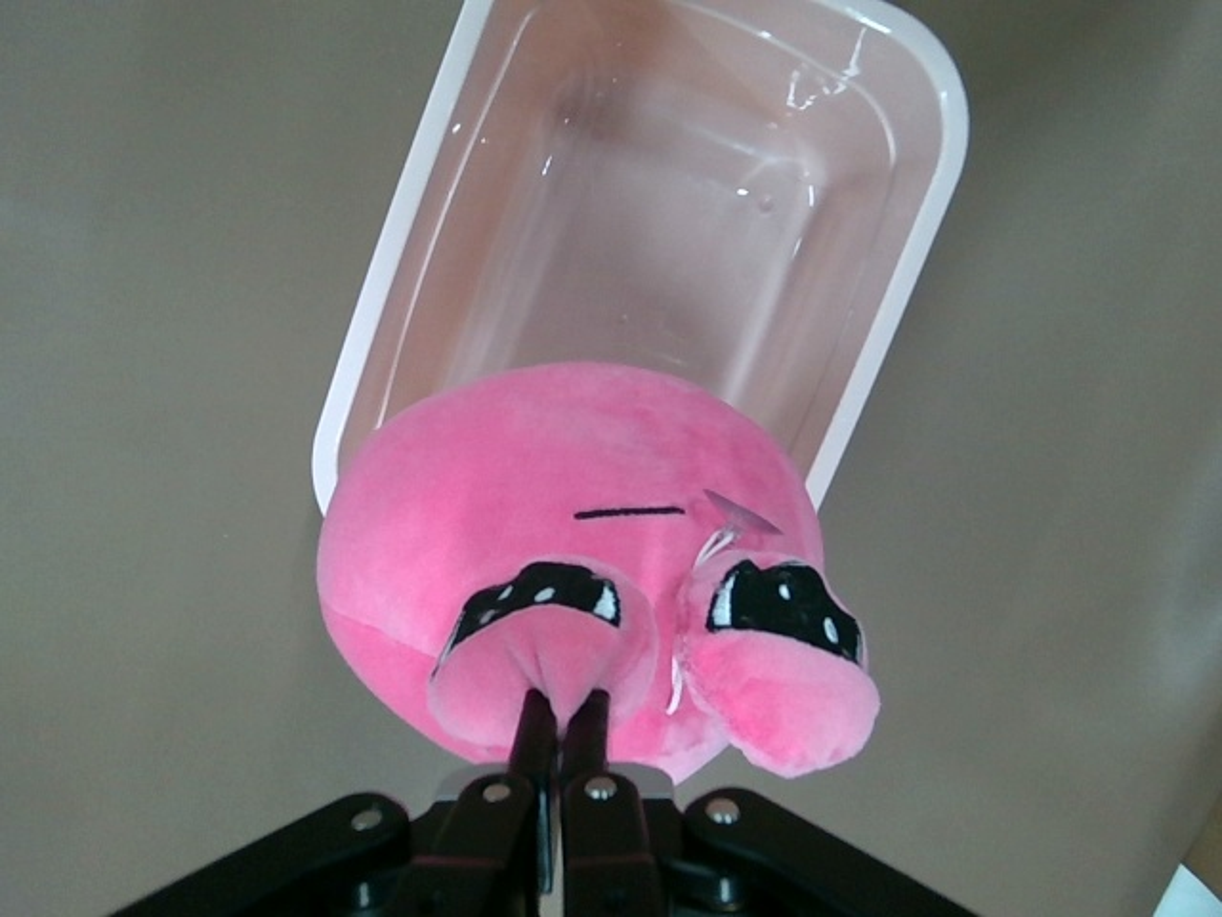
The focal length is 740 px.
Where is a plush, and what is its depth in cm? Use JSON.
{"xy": [566, 530], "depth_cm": 20.5}
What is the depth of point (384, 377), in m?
0.377
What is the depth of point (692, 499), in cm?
21.0
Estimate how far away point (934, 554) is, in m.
0.515
